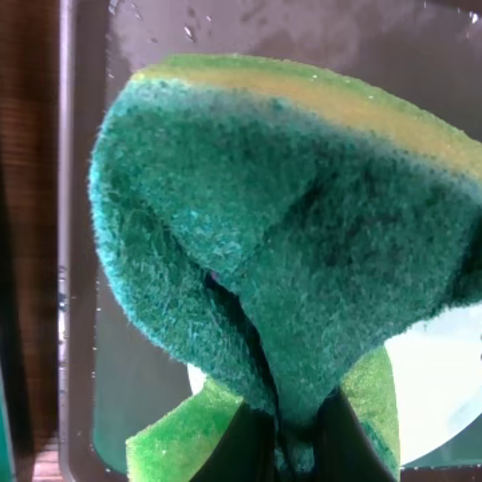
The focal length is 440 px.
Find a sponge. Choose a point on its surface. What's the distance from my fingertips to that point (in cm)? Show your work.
Where the fingertips would meet: at (293, 395), depth ≈ 9.5 cm
Sponge: at (311, 216), depth ≈ 6.5 cm
Forward = object depth − fingertip depth = 6.5 − 9.5 = -3.0 cm
Right of the fingertips ≈ 0.3 cm
Down from the fingertips ≈ -3.8 cm
Distance = √(forward² + right² + down²) = √((-3.0)² + 0.3² + (-3.8)²) = 4.9 cm
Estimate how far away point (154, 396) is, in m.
0.229
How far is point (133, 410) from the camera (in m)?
0.229
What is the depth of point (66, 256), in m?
0.180
